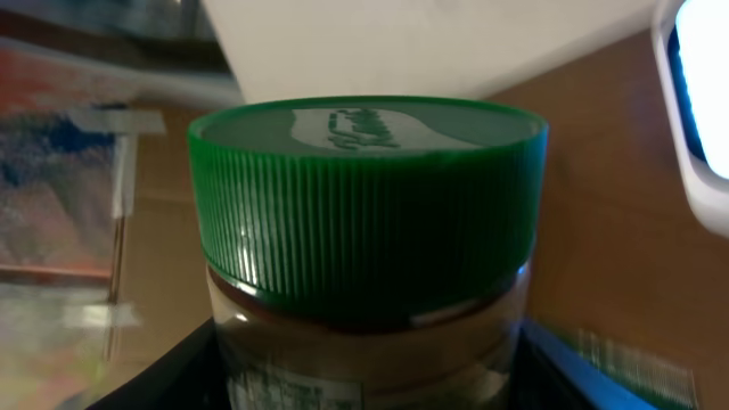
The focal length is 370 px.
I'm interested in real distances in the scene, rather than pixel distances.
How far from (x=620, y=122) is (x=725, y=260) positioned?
0.411 feet

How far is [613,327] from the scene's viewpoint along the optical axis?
281mm

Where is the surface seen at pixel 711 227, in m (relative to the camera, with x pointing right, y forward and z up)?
(0.214, 0.223, -0.015)

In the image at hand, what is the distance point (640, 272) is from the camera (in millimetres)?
264

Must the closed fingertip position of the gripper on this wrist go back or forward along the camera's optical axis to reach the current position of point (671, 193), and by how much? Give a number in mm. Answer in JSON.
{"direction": "forward", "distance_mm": 154}

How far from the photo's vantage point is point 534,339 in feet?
0.252

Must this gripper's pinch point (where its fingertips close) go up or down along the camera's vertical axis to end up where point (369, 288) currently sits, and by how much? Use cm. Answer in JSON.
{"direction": "up", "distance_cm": 2.2}

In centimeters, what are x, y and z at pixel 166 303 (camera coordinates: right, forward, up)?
(-44.9, 84.9, -23.2)

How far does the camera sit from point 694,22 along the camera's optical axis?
24.1 centimetres

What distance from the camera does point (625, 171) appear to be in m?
0.284

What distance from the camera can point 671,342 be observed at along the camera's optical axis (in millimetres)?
239

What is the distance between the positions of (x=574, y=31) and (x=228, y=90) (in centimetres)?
75.1

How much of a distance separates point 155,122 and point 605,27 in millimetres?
863

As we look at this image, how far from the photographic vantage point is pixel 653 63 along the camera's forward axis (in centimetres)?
27.1

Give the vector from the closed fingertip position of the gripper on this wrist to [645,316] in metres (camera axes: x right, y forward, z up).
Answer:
(0.200, 0.163, -0.045)

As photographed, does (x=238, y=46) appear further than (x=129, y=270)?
No

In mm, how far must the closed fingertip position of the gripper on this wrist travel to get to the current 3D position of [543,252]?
323

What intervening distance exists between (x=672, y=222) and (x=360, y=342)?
0.927ft

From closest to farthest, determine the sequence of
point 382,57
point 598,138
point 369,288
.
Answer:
point 369,288 < point 598,138 < point 382,57

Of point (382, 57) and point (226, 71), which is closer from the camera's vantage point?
point (382, 57)

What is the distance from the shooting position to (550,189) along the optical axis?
1.187ft

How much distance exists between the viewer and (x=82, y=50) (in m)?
0.798

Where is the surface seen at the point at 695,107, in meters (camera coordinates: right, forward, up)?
(0.214, 0.235, 0.061)

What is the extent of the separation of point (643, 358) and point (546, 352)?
0.257 metres

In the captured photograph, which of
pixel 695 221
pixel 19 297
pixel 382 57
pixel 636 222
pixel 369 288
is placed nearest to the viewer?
pixel 369 288

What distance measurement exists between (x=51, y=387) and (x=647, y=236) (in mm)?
1107

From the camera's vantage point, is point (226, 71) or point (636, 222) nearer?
point (636, 222)
